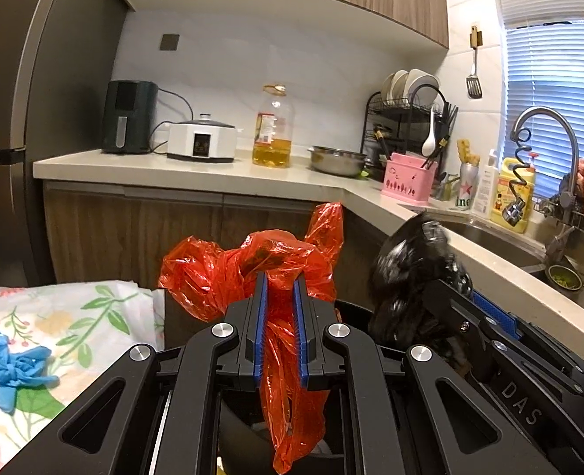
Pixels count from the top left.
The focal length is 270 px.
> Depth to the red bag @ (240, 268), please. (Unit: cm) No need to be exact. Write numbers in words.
thirteen centimetres
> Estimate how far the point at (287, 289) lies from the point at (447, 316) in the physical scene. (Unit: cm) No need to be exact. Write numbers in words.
eight centimetres
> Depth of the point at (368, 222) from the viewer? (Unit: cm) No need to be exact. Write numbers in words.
sixty-six centimetres
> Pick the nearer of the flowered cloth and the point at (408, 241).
the point at (408, 241)
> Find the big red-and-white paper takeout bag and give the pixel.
no big red-and-white paper takeout bag visible
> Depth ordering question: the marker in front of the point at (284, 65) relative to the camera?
no marker in this image
